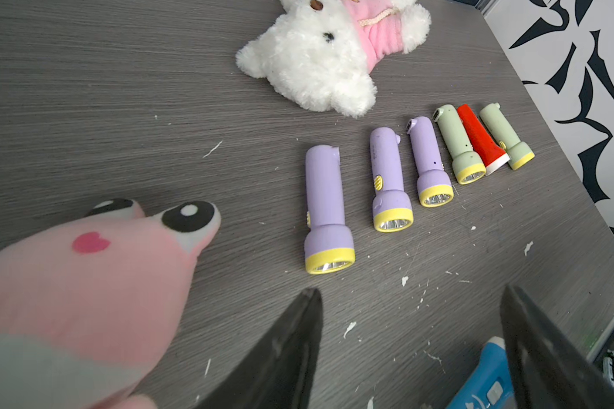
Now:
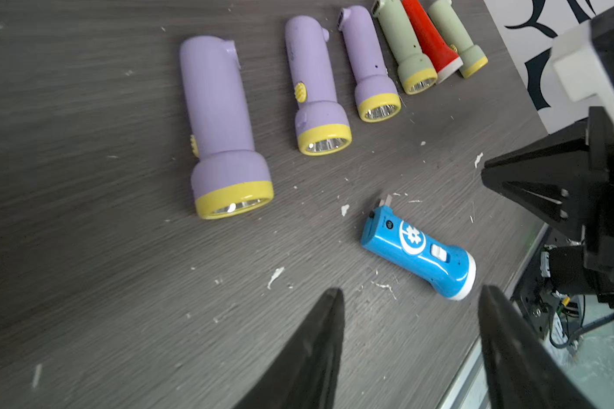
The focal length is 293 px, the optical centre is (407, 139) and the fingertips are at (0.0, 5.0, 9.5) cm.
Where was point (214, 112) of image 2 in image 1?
[322, 196]
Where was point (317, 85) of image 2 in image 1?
[390, 178]
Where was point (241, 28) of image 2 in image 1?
[341, 136]
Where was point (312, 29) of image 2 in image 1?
[389, 137]
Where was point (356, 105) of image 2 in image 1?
[417, 193]
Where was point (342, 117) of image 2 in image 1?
[406, 203]
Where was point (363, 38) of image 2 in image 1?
[425, 141]
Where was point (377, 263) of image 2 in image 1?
[429, 334]
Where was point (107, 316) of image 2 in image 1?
[246, 334]
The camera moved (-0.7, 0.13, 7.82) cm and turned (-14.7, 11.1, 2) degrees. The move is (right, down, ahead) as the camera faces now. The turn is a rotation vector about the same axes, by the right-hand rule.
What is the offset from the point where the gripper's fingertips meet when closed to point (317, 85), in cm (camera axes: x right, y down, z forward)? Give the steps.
In image 1: (390, 178)
Lens distortion: small, but non-square pixels can throw off triangulation
Estimated depth ≈ 25.4 cm
Right of the camera ≈ -7.8 cm
Down from the camera ≈ -4.3 cm
Offset = (right, down, depth) - fingertips = (-7.8, -4.3, 25.4) - (0.0, 5.0, 9.5) = (-7.8, -9.3, 15.9) cm
Between the fingers? no
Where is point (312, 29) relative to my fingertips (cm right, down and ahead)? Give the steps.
In image 1: (389, 137)
Lens distortion: small, but non-square pixels can throw off triangulation
Estimated depth ≈ 27.0 cm
Right of the camera ≈ -8.8 cm
Down from the camera ≈ -9.5 cm
Offset = (right, down, depth) - fingertips = (-8.8, -9.5, 27.0) - (0.0, 5.0, 9.5) = (-8.8, -14.5, 17.5) cm
Between the fingers? no
